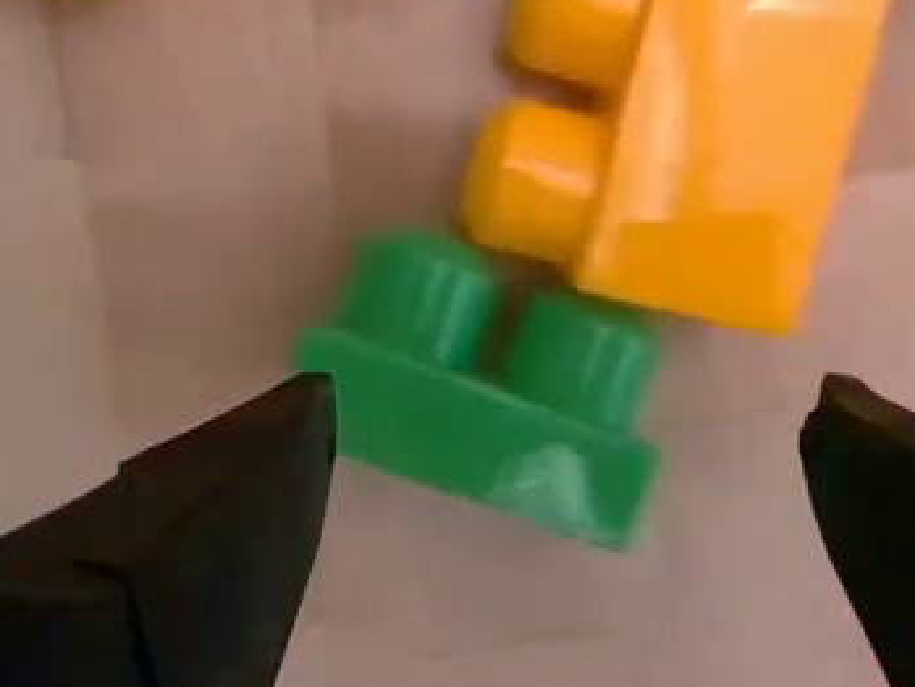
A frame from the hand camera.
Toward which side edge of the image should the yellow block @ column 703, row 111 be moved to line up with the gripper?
left
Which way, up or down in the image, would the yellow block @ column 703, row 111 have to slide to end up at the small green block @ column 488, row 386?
down
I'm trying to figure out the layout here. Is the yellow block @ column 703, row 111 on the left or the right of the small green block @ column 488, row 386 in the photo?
right
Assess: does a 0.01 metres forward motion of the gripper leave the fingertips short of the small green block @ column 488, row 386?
yes
